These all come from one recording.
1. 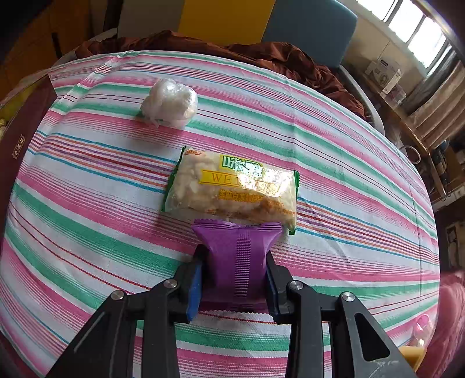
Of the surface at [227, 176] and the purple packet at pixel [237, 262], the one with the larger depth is the surface at [227, 176].
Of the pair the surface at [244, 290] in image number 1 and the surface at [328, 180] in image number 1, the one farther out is the surface at [328, 180] in image number 1.
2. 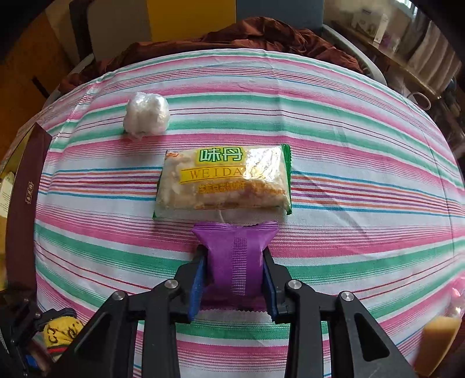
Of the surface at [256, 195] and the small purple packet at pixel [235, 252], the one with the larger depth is the surface at [256, 195].
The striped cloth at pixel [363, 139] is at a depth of 160 mm.
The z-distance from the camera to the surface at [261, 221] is 132 mm.
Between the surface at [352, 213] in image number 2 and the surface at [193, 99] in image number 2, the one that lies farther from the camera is the surface at [193, 99] in image number 2.
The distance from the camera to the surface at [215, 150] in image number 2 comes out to 130 mm.
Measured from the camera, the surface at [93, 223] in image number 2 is 131 mm away.
